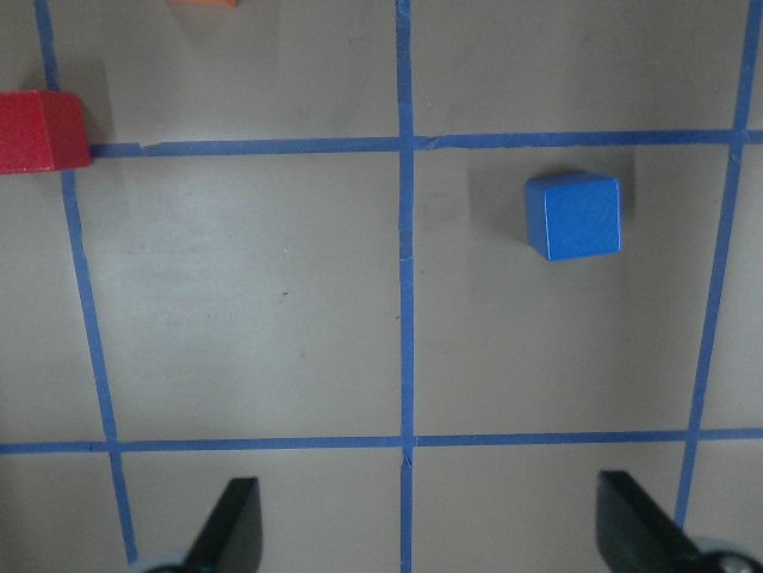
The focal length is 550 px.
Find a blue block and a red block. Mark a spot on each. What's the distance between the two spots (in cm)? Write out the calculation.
Blue block: pixel (574, 209), depth ~ 36.2 cm
Red block: pixel (43, 137), depth ~ 34.9 cm
Offset in the image plane ~ 34.2 cm
Depth offset = 36.2 - 34.9 = 1.3 cm
Distance = sqrt(offset in the image plane**2 + depth offset**2) = sqrt(34.2**2 + 1.3**2) = 34.2 cm
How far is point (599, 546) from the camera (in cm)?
14.6
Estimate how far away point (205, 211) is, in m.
0.411
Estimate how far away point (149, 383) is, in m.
0.449
